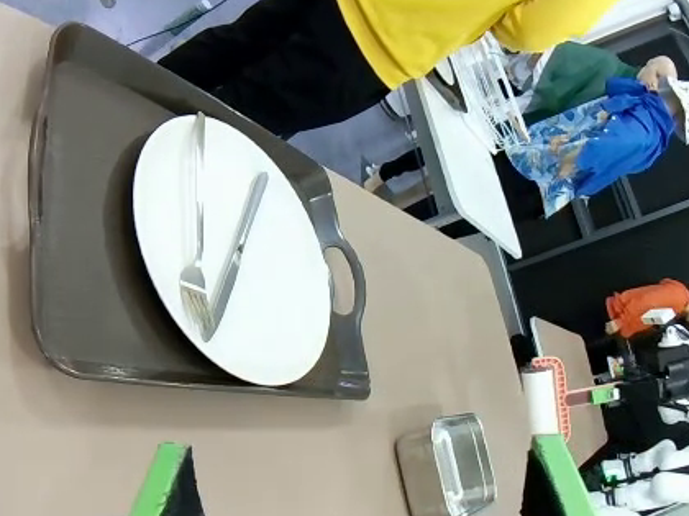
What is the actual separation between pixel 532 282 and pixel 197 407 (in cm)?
436.2

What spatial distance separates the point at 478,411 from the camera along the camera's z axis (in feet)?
3.142

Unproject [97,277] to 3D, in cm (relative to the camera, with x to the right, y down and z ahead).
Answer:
(-17.4, 1.3, 39.7)

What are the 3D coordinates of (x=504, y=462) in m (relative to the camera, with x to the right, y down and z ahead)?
(0.285, 0.363, 0.989)

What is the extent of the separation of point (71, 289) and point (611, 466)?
2.692 m

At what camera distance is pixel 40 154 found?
37.5 cm

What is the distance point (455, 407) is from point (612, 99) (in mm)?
1635

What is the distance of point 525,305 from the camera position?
4.515 metres

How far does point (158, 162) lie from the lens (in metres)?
0.466

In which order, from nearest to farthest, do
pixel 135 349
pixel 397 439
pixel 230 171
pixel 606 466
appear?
pixel 135 349
pixel 230 171
pixel 397 439
pixel 606 466

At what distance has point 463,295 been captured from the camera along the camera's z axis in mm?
1098

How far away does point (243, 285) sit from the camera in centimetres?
51.8

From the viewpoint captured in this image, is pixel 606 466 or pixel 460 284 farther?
pixel 606 466

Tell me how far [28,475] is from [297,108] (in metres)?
0.991

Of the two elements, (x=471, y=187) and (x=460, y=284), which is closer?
(x=460, y=284)

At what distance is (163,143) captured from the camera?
47.6cm

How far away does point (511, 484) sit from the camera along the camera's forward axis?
978mm

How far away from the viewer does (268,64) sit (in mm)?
1155

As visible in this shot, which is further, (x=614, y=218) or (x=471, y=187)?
(x=614, y=218)

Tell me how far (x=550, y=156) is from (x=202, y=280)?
1874mm

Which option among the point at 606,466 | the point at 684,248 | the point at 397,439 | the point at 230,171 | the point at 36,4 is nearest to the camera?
the point at 230,171

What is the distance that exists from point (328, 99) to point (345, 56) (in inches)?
4.05

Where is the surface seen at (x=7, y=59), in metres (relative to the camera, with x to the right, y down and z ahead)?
(-0.251, -0.151, 0.380)
